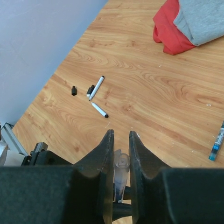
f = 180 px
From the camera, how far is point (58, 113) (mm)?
It's about 593 mm away.

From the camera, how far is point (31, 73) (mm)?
It's about 731 mm away.

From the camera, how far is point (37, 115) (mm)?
It's about 652 mm away.

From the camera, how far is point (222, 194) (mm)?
It's about 30 mm away.

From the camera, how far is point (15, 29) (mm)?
It's about 644 mm away.

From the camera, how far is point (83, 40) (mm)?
It's about 721 mm away.

